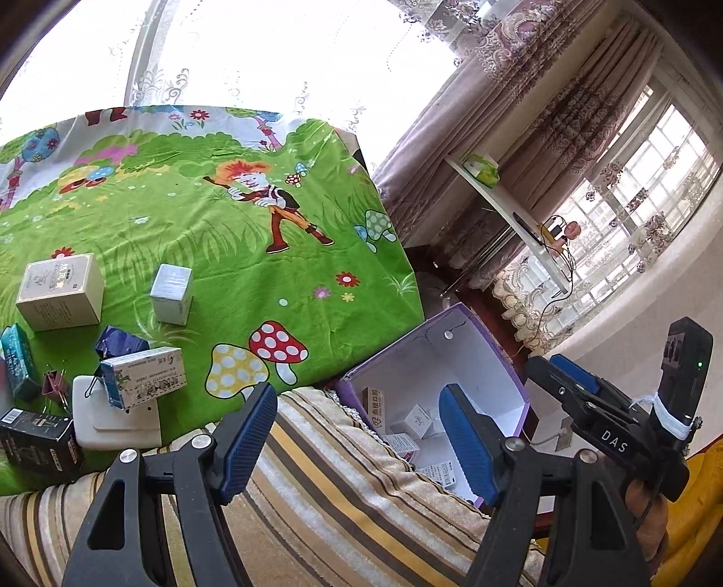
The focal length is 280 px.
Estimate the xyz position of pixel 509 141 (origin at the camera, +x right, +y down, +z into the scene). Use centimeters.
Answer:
(78.9, -88.6, 107.9)

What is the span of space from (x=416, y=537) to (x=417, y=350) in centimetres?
40.9

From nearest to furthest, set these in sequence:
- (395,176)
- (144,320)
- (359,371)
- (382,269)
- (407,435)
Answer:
(144,320), (359,371), (407,435), (382,269), (395,176)

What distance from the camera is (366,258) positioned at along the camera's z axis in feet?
1.389

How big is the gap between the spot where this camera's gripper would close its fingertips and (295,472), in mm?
84

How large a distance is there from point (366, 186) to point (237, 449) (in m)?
0.453

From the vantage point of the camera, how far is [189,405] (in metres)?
0.204

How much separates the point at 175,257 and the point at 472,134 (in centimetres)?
109.7

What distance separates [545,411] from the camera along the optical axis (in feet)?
4.222

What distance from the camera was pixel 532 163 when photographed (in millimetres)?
1137

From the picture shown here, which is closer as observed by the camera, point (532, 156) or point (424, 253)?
point (532, 156)

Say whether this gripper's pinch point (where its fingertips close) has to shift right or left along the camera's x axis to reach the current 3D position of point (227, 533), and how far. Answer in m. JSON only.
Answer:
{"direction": "left", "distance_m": 0.030}

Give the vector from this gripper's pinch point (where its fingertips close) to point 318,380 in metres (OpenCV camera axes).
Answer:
(-0.040, 0.038, 0.159)

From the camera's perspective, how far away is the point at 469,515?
159 mm

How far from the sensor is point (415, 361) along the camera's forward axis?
1.667 ft

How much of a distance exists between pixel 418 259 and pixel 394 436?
4.931ft

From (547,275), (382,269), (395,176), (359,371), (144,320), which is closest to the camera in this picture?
(144,320)

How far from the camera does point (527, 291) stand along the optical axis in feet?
4.938

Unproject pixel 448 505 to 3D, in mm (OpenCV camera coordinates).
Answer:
(69, 145, 165)

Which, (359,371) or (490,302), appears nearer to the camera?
(359,371)

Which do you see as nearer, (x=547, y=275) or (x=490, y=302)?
(x=547, y=275)

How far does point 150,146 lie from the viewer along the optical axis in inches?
13.68

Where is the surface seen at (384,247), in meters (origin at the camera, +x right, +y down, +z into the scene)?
(0.046, -0.108, 0.452)

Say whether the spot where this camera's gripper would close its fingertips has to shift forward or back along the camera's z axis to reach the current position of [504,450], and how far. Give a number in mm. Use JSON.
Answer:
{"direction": "back", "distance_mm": 63}

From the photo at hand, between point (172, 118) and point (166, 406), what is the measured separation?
1.863 ft

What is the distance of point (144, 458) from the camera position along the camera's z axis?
0.202ft

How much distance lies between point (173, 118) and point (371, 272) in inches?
21.12
